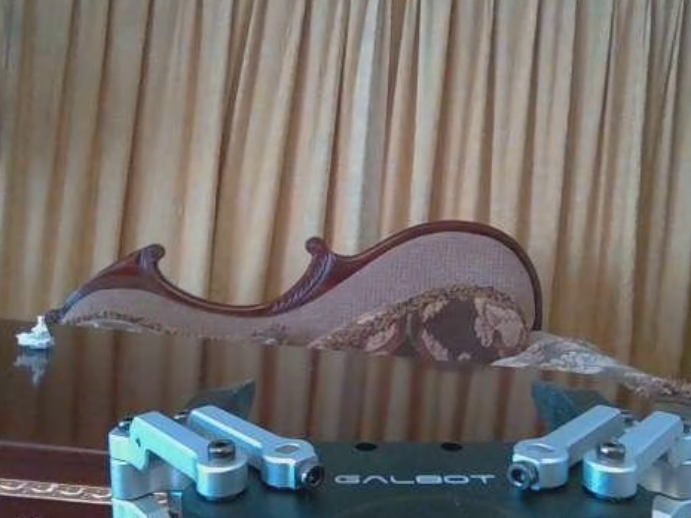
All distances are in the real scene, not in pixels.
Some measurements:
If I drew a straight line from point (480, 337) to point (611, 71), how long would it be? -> I get 1.60 m.
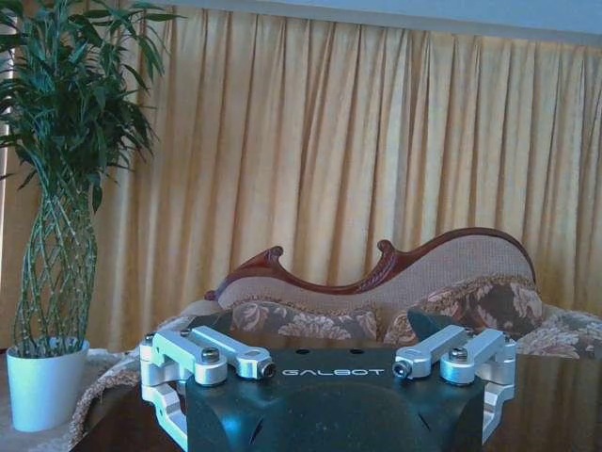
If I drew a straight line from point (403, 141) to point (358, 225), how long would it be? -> I get 0.62 m.
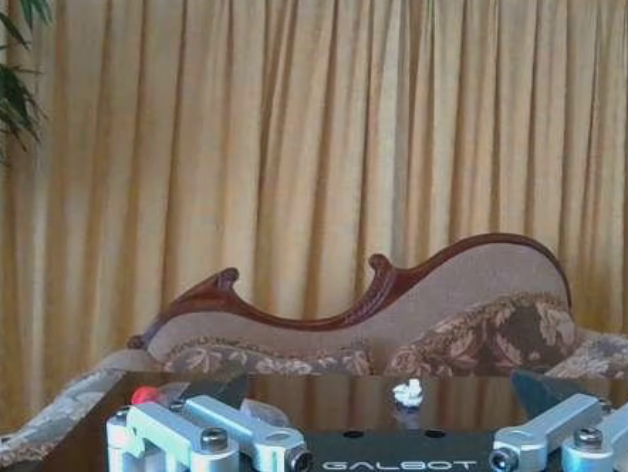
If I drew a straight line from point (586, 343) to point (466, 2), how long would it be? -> I get 1.77 m.
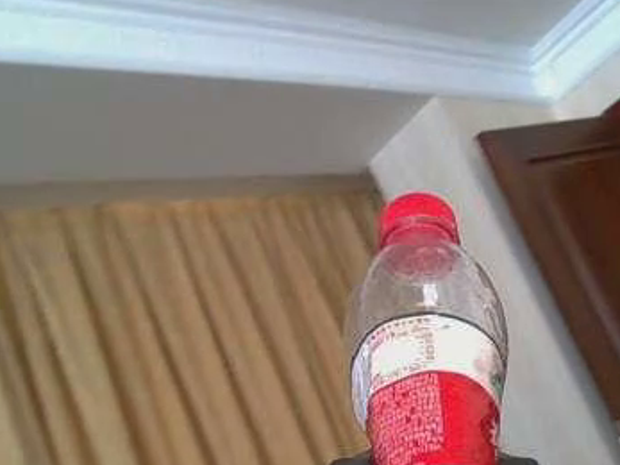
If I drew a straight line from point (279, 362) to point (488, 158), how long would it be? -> I get 1.07 m.
